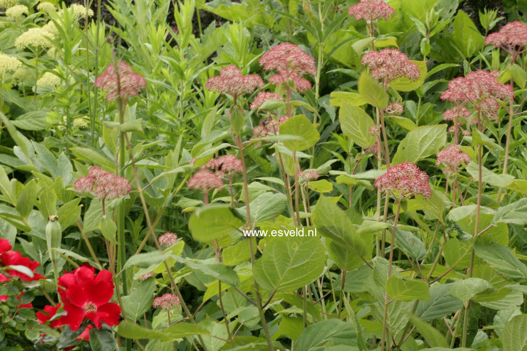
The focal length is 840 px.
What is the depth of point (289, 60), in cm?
129.8
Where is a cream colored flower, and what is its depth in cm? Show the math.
Location: (34, 39)
Endpoints: (15, 40), (52, 36)
Apparent size = √((52 − 15)² + (40 − 36)²) = 37 px
Actual size ≈ 9.7 cm
Depth = focal length × actual size / apparent size = 840 × 9.7 / 37 = 220.2 cm
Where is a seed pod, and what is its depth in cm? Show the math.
Location: (53, 236)
Endpoints: (53, 216), (53, 263)
Apparent size = 263 − 216 = 47 px
Actual size ≈ 7.2 cm
Depth = focal length × actual size / apparent size = 840 × 7.2 / 47 = 128.7 cm
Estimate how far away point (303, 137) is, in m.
1.28
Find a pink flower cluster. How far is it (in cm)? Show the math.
Location: (479, 91)
Endpoints: (447, 89), (513, 95)
Apparent size = √((513 − 447)² + (95 − 89)²) = 66 px
Actual size ≈ 10.3 cm
Depth = focal length × actual size / apparent size = 840 × 10.3 / 66 = 131.1 cm
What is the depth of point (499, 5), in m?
2.97
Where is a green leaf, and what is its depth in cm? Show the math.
Location: (290, 263)
Endpoints: (254, 276), (324, 249)
Apparent size = √((324 − 254)² + (276 − 249)²) = 75 px
Actual size ≈ 10.3 cm
Depth = focal length × actual size / apparent size = 840 × 10.3 / 75 = 115.4 cm
